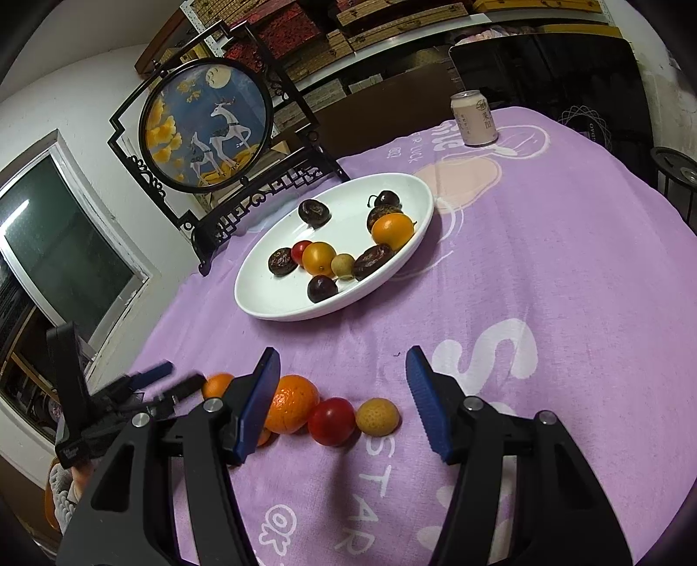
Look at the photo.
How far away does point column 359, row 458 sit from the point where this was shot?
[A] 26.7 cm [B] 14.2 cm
[B] 14.2 cm
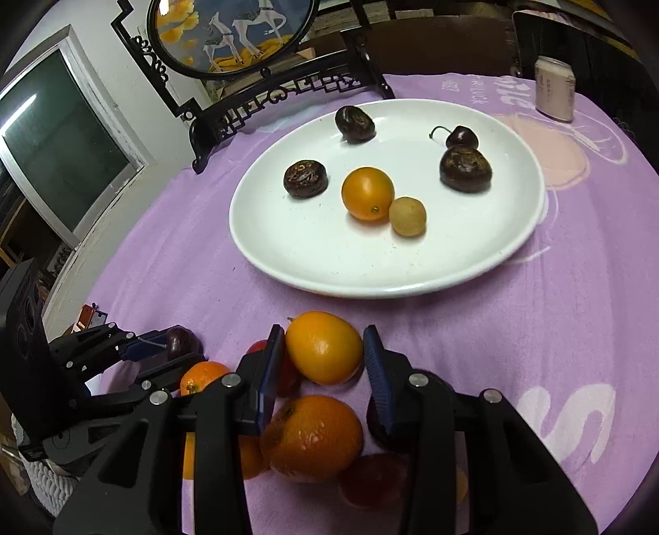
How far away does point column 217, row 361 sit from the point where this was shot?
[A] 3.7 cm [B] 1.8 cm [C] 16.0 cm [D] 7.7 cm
[C] 16.0 cm
